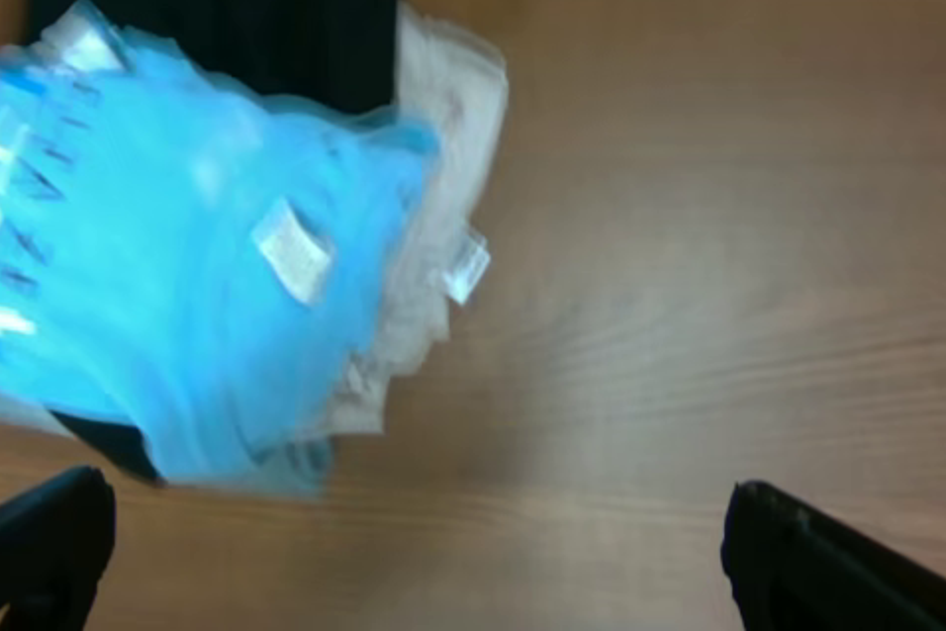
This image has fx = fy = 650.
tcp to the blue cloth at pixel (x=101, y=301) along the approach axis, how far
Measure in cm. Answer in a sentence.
The forward distance from the fingertips along the tool axis to the blue cloth at pixel (x=101, y=301) is 17.3 centimeters.

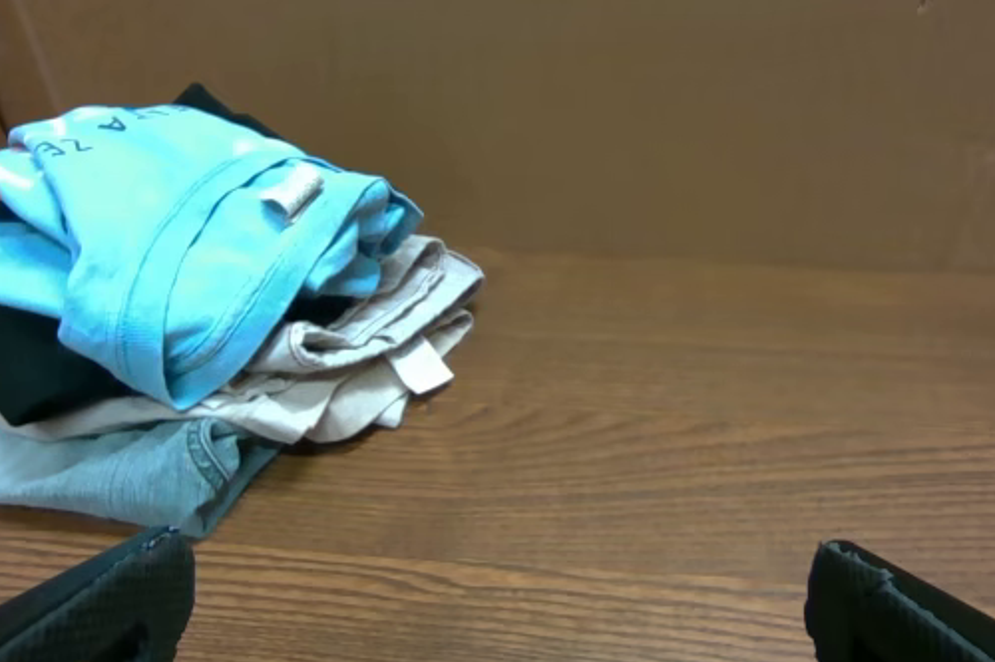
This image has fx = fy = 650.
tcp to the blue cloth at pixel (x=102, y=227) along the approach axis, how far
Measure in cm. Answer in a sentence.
The forward distance from the fingertips along the tool axis to the blue cloth at pixel (x=102, y=227) is 21.5 centimeters.

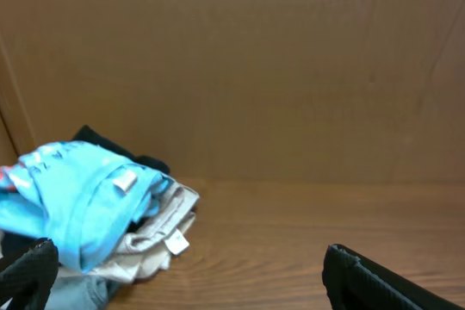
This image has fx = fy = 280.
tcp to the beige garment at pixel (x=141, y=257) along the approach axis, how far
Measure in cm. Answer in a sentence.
The forward distance from the fingertips along the tool axis to the beige garment at pixel (x=141, y=257) is 21.0 centimeters.

